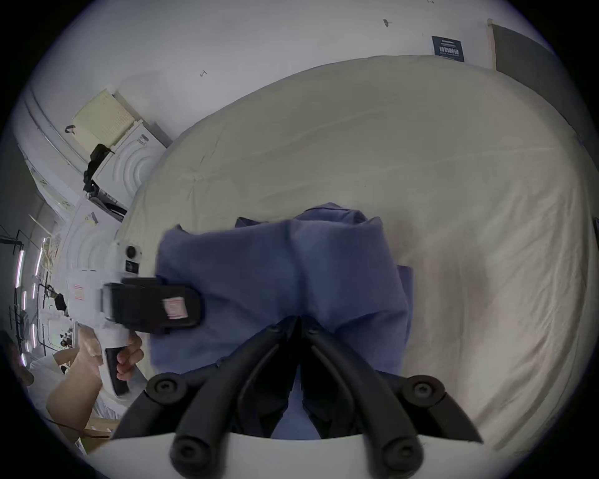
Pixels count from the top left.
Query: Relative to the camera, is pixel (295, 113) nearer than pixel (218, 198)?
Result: No.
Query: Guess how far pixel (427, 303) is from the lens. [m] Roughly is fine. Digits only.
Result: 0.10
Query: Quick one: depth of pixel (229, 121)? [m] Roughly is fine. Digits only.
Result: 0.45
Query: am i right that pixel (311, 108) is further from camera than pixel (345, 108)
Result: Yes.
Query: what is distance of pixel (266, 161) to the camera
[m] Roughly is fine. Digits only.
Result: 0.23
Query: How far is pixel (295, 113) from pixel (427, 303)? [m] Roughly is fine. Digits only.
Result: 0.34
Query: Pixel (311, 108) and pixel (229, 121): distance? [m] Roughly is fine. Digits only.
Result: 0.34
